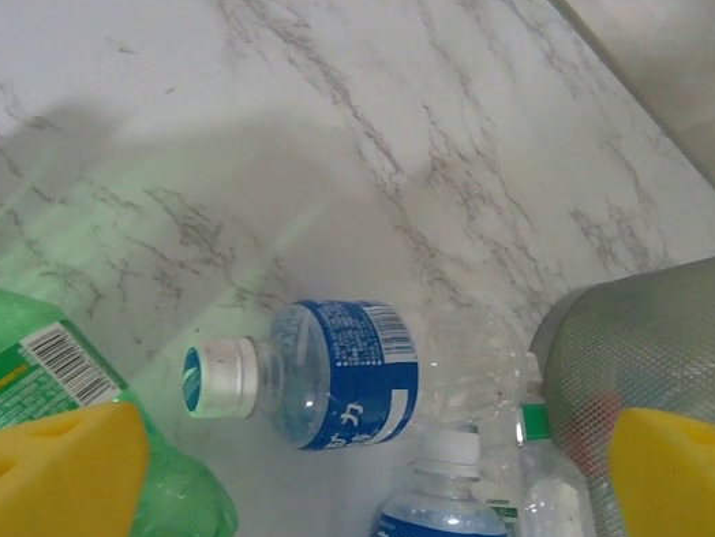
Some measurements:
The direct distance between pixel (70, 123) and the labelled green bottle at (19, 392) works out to 12.4 cm.
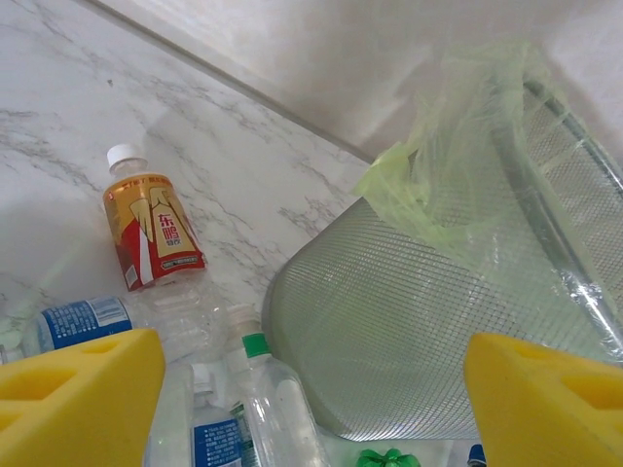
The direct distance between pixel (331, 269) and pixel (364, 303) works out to 4.8 cm.
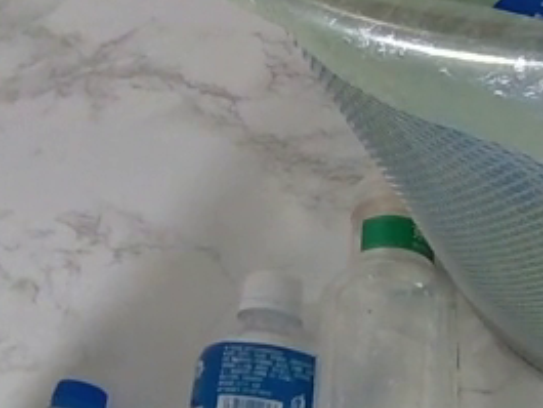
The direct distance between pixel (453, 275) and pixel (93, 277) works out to 25.0 cm.
